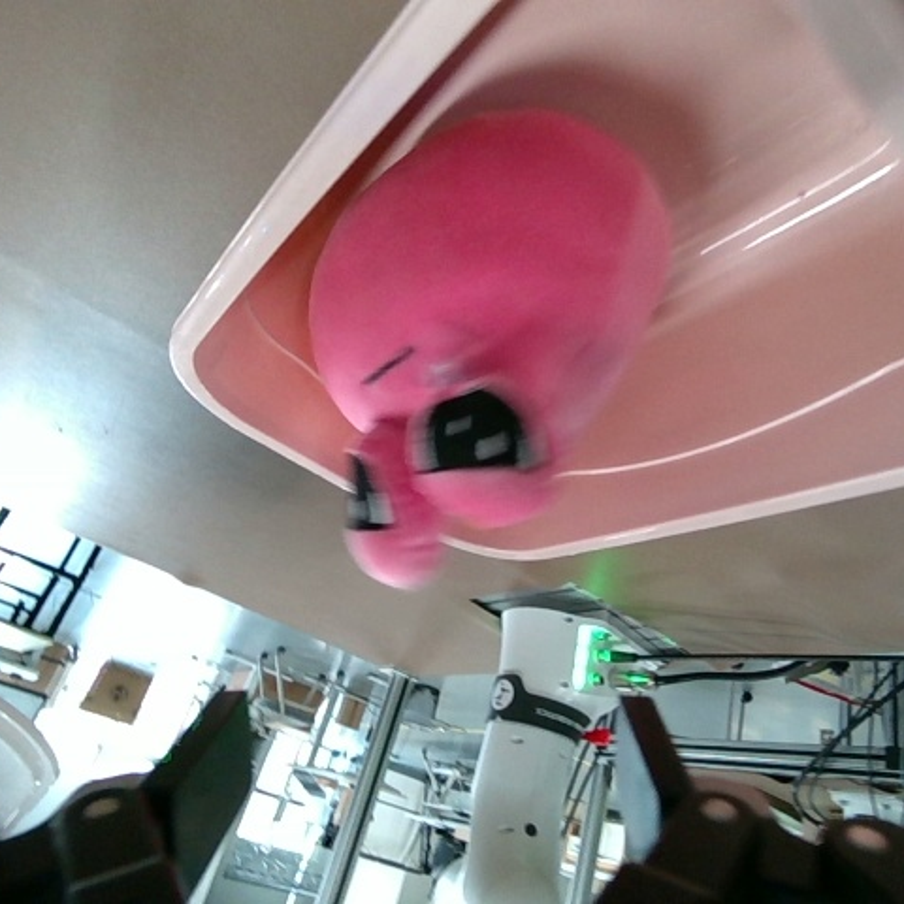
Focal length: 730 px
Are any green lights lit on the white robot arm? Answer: Yes, a few are
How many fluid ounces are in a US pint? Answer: A US pint holds 16 US fluid ounces.
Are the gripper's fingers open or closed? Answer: Open, spread apart
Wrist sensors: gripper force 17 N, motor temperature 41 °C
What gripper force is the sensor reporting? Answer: 17 N
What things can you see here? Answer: There's a pink plush toy in a pale pink plastic bin on a table, a white robot arm, some cables, metal framing and dark gripper fingers.
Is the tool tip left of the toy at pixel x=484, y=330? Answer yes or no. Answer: Yes.
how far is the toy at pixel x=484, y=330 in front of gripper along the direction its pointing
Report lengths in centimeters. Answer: 10.7
